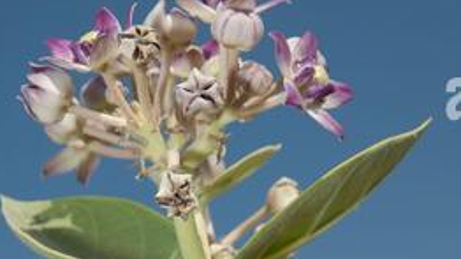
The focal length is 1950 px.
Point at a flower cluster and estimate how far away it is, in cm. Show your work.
Position in the image: (173, 87)
Endpoints: (29, 111), (324, 59)
Size in pixels = √((324 − 29)² + (111 − 59)²) = 300 px
Physical size ≈ 13.4 cm
Depth = focal length × physical size / size in pixels = 1950 × 13.4 / 300 = 87.1 cm
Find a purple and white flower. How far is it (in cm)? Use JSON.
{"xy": [222, 2], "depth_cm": 87.7}
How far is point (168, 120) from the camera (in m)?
0.87
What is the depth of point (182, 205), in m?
0.84
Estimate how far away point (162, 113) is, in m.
0.87
